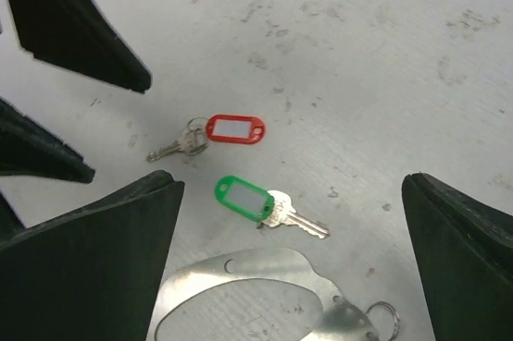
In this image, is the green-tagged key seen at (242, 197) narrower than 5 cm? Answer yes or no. yes
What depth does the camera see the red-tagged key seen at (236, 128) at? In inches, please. Looks like 12.4 in.
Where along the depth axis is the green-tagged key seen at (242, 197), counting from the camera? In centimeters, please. Looks like 29.1 cm.
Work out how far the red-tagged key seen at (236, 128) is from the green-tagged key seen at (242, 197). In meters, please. My estimate is 0.056 m.
